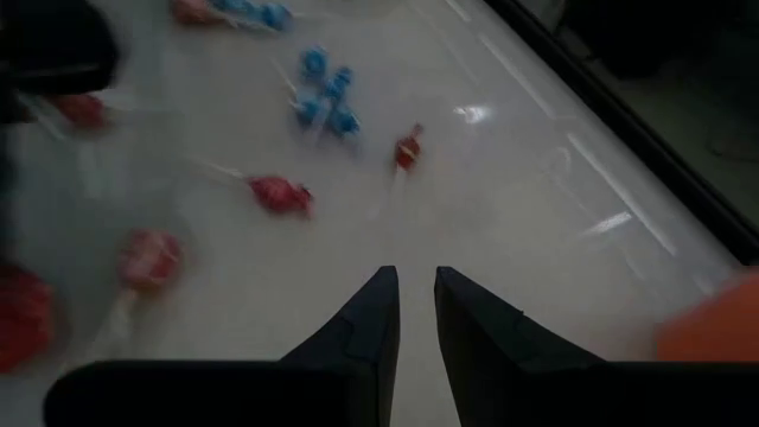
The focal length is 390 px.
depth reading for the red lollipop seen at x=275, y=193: 24.0 centimeters
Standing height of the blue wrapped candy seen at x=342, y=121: 1.8 centimeters
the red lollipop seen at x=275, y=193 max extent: 3.5 centimeters
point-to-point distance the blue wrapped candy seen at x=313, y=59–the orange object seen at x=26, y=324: 24.9 centimeters
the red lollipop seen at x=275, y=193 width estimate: 2.2 centimeters
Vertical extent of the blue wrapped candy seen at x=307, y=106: 1.6 centimeters
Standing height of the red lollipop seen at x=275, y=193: 1.5 centimeters
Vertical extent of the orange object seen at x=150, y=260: 2.3 centimeters
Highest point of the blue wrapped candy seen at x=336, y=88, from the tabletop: 1.7 centimeters
